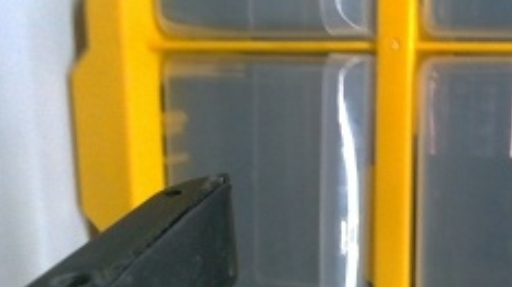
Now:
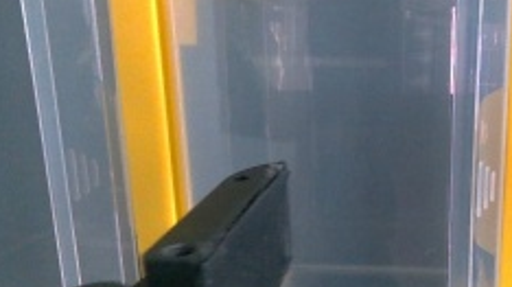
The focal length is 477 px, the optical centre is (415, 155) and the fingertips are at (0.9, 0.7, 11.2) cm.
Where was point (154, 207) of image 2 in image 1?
[393, 261]
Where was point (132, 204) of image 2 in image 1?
[378, 259]
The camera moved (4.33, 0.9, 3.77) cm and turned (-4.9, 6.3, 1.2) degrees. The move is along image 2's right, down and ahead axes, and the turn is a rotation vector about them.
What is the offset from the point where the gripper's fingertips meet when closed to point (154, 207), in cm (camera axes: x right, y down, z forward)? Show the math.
In image 1: (393, 261)
Lens distortion: small
With the camera's turn undone = (393, 261) rotated by (4.9, -6.3, -1.2) degrees = (342, 221)
Parallax in x = 342 - 154 = 188 px
Pixels from centre = 342 - 415 = -73 px
Depth = (focal length * move right - pixels from centre * move ahead) / parallax = (477 * 4.33 - (-73) * 3.77) / 188 = (2065.41 - (-275.21)) / 188 = 2340.62 / 188 = 12.5 cm
Right of the camera = (x - centre x) * depth / focal length = (154 - 415) * 12.5 / 477 = -6.8 cm
Down from the camera = (y - centre y) * depth / focal length = (207 - 155) * 12.5 / 477 = 1.4 cm
From the fingertips = (right, down, depth) - fingertips = (-6.8, 1.4, 12.5) - (0.9, 0.7, 11.2) = (-7.7, 0.7, 1.3) cm
Between the fingers? no
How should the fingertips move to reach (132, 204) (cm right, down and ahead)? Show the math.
In image 1: (378, 259)
Lens distortion: small
With the camera's turn undone = (378, 259) rotated by (4.9, -6.3, -1.2) degrees = (327, 219)
Parallax in x = 327 - 132 = 195 px
Pixels from centre = 327 - 415 = -88 px
Depth = (focal length * move right - pixels from centre * move ahead) / parallax = (477 * 4.33 - (-88) * 3.77) / 195 = (2065.41 - (-331.76)) / 195 = 2397.17 / 195 = 12.3 cm
Right of the camera = (x - centre x) * depth / focal length = (132 - 415) * 12.3 / 477 = -7.3 cm
Down from the camera = (y - centre y) * depth / focal length = (204 - 155) * 12.3 / 477 = 1.3 cm
From the fingertips = (right, down, depth) - fingertips = (-7.3, 1.3, 12.3) - (0.9, 0.7, 11.2) = (-8.2, 0.6, 1.1) cm
Between the fingers? no
